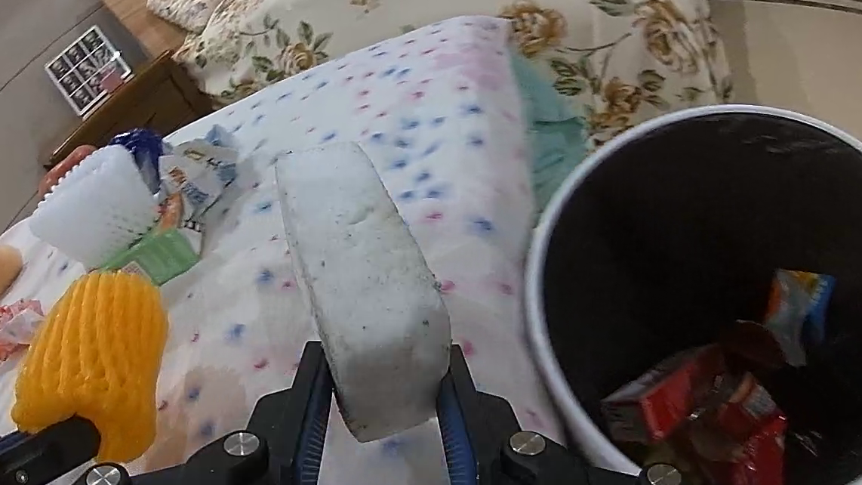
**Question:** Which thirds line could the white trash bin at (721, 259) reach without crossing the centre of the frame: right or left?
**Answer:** right

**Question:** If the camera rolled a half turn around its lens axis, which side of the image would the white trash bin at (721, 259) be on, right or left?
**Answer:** left

